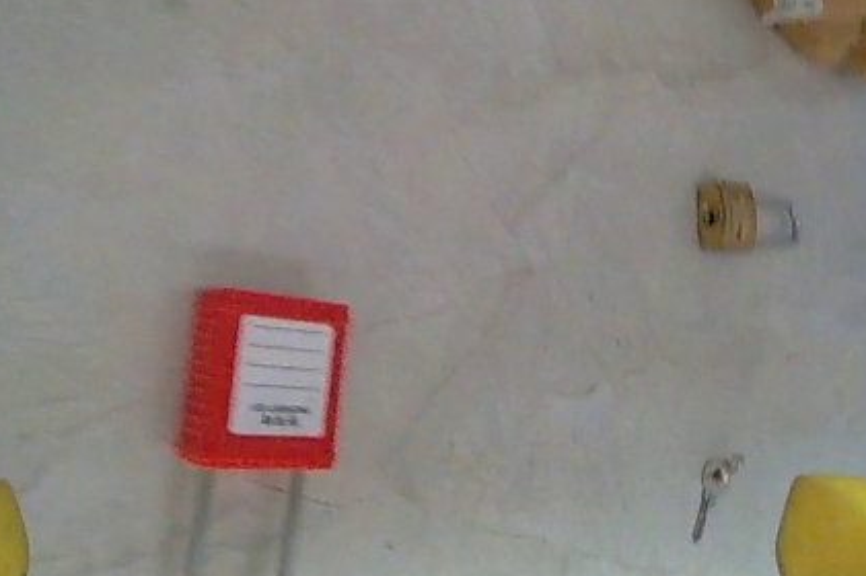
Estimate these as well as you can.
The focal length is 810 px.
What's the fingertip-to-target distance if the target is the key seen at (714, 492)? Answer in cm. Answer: I'd put it at 29.6 cm.
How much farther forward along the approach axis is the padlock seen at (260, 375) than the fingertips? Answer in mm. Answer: Around 101 mm to go.
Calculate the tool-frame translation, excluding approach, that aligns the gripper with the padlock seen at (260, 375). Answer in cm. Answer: The sideways and vertical offset from the gripper's axis to the padlock seen at (260, 375) is 3.5 cm to the left and 5.5 cm down.
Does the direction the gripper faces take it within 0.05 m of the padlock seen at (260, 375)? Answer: no
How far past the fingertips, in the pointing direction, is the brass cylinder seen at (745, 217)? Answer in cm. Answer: Estimated 24.7 cm.
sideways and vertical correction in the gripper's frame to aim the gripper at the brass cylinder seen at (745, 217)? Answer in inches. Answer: Go 6.0 in to the right and 3.2 in down.
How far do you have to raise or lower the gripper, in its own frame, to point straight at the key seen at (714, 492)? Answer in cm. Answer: The up/down offset of the key seen at (714, 492) from the tool axis, in the gripper's frame, is 18.4 cm down.
